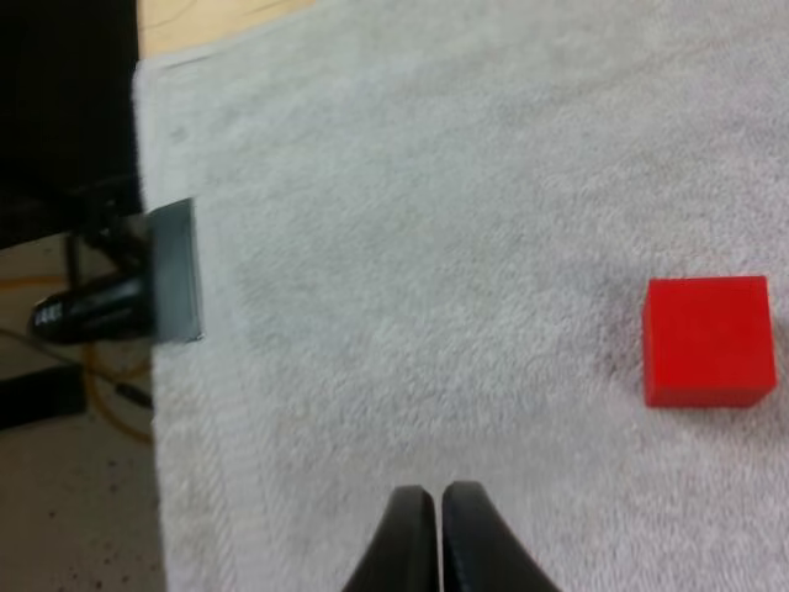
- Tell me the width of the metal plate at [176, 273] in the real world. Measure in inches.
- 0.8 inches
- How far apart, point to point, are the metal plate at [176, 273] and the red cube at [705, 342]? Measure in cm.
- 22.6 centimeters
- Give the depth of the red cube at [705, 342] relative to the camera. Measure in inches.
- 9.8 inches
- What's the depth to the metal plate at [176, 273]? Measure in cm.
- 34.4 centimeters
